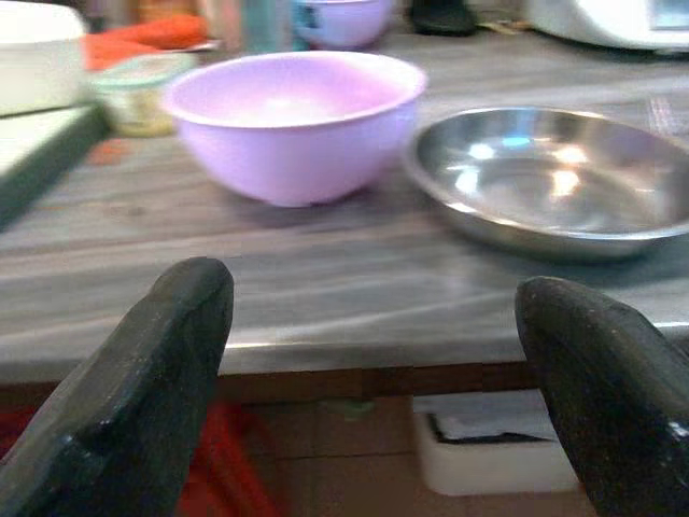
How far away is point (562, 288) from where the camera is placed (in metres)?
0.087

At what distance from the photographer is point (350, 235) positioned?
0.750 feet

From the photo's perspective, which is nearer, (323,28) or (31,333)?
(31,333)

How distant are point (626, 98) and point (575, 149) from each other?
169 millimetres

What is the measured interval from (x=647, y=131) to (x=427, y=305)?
17.5cm

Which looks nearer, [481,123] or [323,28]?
[481,123]

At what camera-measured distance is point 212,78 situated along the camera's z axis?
0.860ft

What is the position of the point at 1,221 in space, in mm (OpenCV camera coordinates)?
(-197, -22, 248)

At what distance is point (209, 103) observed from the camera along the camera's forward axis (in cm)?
25.3

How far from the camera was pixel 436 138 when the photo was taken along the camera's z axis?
25.3cm

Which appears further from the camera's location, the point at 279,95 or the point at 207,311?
the point at 279,95

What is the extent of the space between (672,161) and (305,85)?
220 mm

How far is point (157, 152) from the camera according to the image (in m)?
0.327

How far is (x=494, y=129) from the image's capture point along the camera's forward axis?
27.1 cm

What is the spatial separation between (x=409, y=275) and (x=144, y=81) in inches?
10.93

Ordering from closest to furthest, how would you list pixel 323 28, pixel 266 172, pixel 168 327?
pixel 168 327 < pixel 266 172 < pixel 323 28

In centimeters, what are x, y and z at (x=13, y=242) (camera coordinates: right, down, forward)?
(-18.4, -0.9, 24.0)

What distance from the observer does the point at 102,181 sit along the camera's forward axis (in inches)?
11.61

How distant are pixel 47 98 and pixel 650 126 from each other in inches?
18.16

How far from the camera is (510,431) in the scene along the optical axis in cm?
68.5

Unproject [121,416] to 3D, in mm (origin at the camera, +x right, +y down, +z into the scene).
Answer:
(-29, 20, 56)

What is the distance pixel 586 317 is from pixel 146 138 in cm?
36.0

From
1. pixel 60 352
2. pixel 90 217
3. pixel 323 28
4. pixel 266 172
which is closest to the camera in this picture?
pixel 60 352
